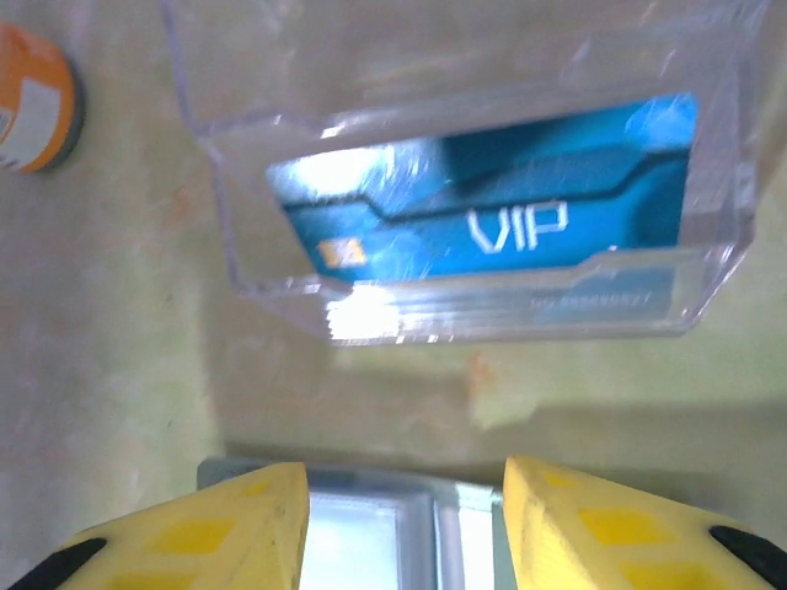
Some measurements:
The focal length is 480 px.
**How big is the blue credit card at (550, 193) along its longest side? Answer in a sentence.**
The longest side of the blue credit card at (550, 193) is approximately 8.4 cm.

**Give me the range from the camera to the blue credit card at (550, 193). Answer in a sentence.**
From where the picture was taken, the blue credit card at (550, 193) is about 9.5 cm away.

